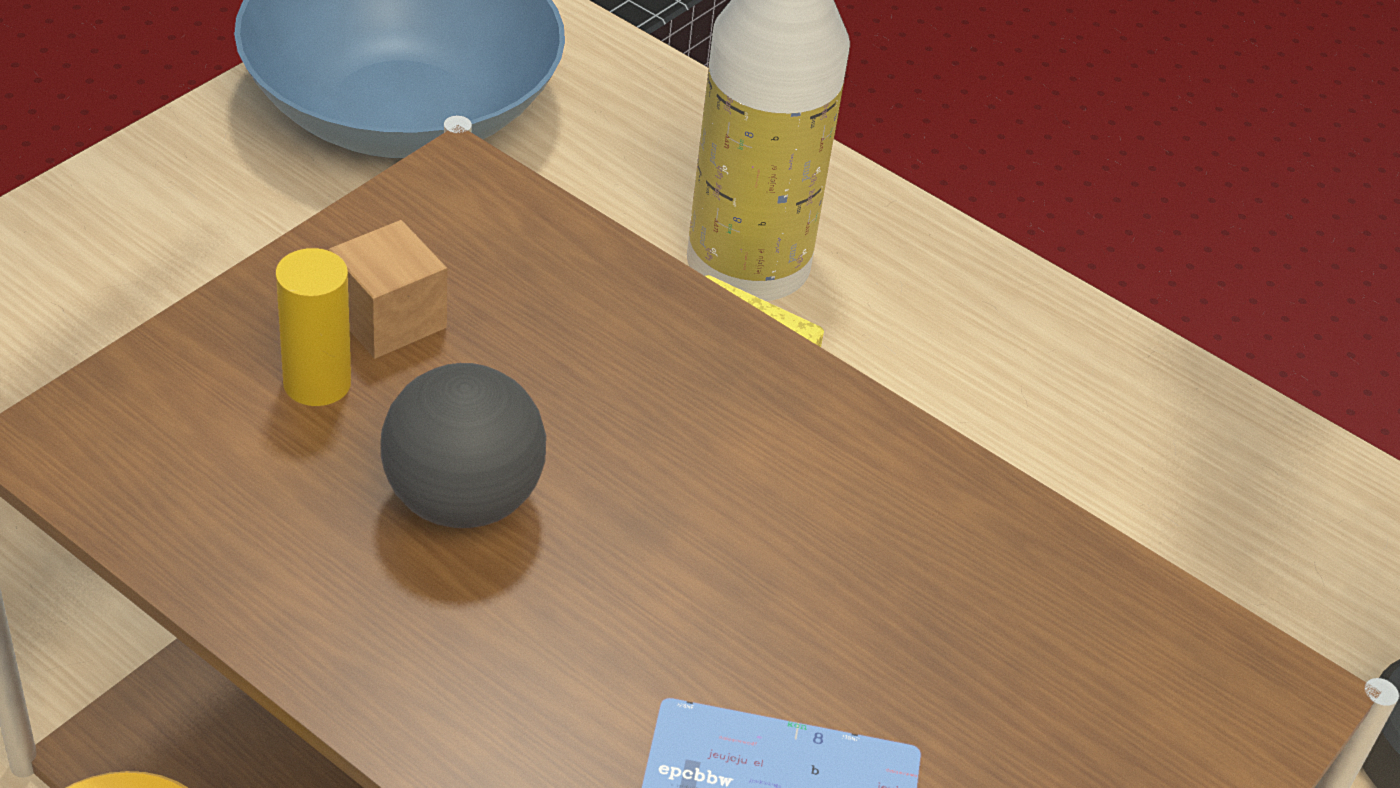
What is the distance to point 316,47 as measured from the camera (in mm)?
1223

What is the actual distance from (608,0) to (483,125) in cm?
121.8

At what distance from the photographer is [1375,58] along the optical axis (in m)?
2.84

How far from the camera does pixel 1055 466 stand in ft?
3.48

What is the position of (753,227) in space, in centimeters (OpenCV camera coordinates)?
(2.7, -8.5, 109.0)

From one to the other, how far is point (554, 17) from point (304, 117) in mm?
162

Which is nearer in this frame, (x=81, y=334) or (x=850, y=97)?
(x=81, y=334)

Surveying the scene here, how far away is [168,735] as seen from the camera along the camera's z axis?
89.3 cm

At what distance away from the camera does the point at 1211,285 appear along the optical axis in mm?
2479

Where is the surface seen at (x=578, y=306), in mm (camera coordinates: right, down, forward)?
(-47, -34, 826)

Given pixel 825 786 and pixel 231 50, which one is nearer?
pixel 825 786

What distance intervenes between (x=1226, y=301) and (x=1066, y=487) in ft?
4.86

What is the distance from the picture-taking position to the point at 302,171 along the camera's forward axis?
1.17 meters

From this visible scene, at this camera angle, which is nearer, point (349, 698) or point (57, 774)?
point (349, 698)

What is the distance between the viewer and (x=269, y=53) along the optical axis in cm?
119.1

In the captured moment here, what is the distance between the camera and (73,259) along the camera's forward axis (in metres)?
1.10

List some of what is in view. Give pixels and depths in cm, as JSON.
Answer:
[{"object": "bowl", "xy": [399, 65], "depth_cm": 123.5}, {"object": "block", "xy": [393, 288], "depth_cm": 77.7}]

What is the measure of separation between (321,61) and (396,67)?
0.141ft
